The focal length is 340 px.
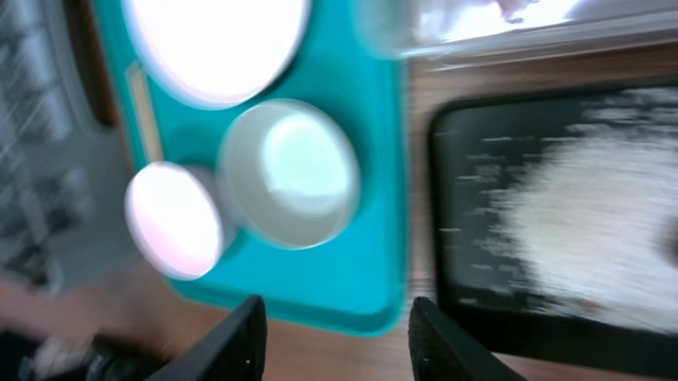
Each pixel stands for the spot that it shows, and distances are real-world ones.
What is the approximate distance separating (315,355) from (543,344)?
23.2 centimetres

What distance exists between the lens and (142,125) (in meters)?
0.38

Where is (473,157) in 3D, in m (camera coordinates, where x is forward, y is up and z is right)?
(0.259, 0.024, 0.103)

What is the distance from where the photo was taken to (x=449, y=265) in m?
0.29

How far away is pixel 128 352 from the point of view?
20.04 inches

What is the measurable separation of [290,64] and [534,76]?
18.6 cm

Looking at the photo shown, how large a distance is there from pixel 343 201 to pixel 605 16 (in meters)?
0.21

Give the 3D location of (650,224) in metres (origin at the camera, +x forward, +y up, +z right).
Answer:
(0.225, -0.024, 0.208)

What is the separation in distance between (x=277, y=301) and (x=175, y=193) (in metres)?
0.16

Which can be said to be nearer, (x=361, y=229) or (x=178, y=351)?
(x=361, y=229)

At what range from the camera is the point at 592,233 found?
240 mm

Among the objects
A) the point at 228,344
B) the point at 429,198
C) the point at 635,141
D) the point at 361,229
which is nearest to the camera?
the point at 228,344

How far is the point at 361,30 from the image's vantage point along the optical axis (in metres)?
0.26

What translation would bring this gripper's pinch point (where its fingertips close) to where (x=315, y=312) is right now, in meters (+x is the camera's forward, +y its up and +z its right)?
(0.266, -0.095, -0.022)

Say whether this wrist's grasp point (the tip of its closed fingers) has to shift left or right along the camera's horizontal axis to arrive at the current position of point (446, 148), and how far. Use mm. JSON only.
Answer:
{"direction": "right", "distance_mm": 85}

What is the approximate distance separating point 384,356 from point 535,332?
0.482 feet

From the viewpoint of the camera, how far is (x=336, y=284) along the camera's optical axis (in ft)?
1.12

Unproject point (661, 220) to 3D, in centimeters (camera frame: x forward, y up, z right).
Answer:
(22.2, -2.1, 21.2)

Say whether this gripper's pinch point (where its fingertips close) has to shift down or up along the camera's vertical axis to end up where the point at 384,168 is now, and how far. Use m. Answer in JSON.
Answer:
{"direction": "up", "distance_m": 0.052}

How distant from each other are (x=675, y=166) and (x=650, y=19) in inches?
3.55

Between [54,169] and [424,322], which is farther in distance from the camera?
[54,169]

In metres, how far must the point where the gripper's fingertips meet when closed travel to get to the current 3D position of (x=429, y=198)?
0.20

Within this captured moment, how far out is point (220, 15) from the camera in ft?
0.99

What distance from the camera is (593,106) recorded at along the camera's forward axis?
220mm

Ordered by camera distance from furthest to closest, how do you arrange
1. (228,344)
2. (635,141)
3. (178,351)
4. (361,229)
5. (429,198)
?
1. (178,351)
2. (361,229)
3. (429,198)
4. (635,141)
5. (228,344)

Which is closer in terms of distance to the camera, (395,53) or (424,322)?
(424,322)

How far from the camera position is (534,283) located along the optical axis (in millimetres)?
266
